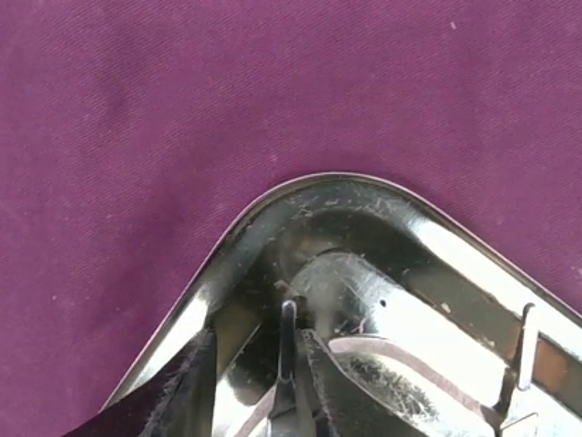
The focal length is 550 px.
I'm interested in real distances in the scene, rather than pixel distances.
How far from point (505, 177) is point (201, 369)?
8.6 centimetres

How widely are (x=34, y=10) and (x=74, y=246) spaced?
0.199 ft

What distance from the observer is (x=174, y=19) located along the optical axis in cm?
13.6

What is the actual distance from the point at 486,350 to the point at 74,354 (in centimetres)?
11.4

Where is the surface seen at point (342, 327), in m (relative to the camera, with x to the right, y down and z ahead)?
(0.014, 0.029, 0.146)

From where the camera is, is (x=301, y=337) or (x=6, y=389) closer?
(x=301, y=337)

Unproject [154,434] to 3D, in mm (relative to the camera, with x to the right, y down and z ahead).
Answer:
(-20, 32, 79)

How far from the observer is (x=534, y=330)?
0.466 ft

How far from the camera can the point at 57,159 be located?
145 mm

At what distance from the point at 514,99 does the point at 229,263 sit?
0.267 ft

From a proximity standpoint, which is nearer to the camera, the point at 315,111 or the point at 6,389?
the point at 315,111

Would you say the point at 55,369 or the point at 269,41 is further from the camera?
the point at 55,369

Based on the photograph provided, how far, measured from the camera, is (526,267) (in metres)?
0.140

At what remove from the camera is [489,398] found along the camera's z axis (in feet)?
0.481

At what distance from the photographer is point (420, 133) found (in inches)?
5.38

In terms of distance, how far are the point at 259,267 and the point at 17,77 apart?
0.260ft

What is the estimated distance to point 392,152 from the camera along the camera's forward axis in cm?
13.8

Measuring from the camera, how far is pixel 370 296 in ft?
0.474

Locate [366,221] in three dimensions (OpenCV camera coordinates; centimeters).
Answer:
(1.9, 0.1, 14.0)

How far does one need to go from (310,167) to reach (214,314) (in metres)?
0.047

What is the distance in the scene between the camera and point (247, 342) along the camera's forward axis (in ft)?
0.487
